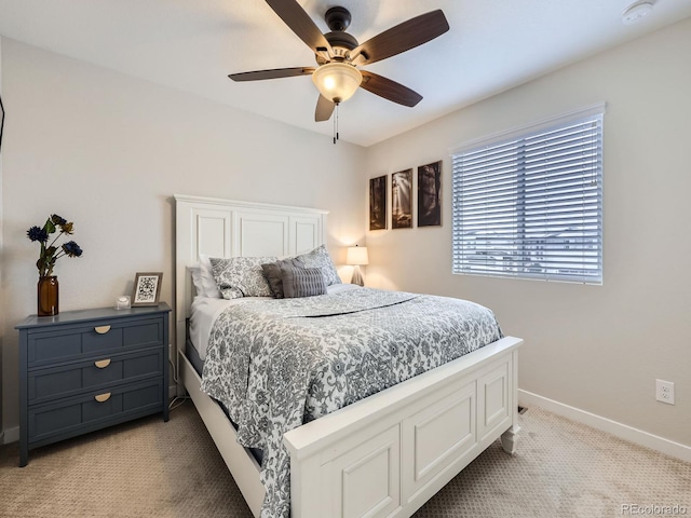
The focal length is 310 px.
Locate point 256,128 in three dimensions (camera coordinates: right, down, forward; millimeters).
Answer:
(-882, -1289, 3025)

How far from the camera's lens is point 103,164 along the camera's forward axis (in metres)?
2.28

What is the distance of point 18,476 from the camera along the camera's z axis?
1.65 meters

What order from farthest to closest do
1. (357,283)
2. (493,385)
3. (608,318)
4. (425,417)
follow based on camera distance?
(357,283) > (608,318) > (493,385) > (425,417)

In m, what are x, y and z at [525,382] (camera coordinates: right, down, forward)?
(1.49, 1.03, 2.54)

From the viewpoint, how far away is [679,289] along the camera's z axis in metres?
1.82

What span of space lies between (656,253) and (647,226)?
176 mm

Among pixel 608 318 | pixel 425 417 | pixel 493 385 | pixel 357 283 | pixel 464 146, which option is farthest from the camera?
pixel 357 283

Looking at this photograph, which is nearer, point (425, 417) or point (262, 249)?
point (425, 417)

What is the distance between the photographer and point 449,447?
1.46 metres

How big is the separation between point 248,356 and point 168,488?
0.89 metres

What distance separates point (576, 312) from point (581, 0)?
1915 millimetres

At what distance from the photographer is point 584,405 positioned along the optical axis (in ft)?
7.21

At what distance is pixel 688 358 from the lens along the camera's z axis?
1795mm

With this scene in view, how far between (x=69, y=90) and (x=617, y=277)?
3994 mm

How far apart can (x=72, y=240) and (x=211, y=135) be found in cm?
135

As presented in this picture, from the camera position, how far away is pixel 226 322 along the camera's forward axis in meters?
1.75

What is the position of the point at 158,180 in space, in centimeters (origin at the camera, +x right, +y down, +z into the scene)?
(-154, -64, 251)

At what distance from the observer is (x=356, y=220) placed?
3.94 meters

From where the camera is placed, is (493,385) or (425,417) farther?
(493,385)

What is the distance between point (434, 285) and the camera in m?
3.18

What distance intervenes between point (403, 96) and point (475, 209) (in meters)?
1.37
